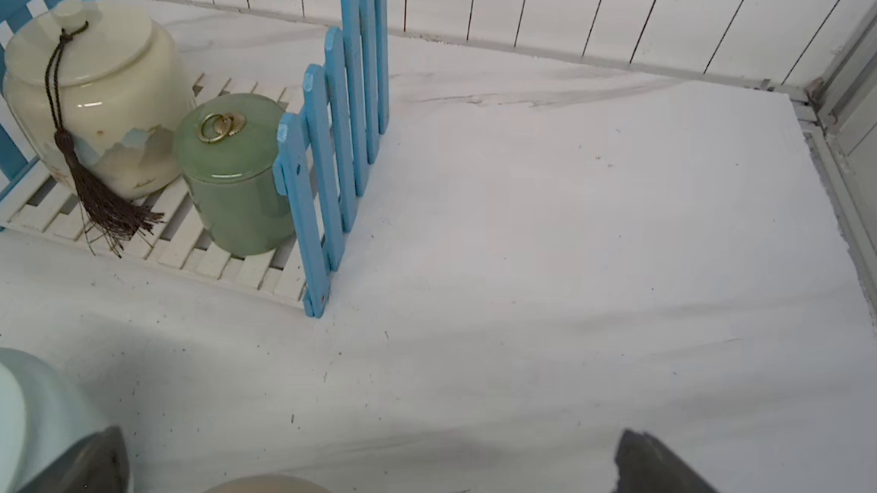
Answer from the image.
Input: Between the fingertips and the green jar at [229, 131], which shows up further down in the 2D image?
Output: the fingertips
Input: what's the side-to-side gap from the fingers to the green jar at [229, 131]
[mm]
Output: left by 96 mm
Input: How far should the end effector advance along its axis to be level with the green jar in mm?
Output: approximately 249 mm
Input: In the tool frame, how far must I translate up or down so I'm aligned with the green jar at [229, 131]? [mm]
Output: down by 39 mm
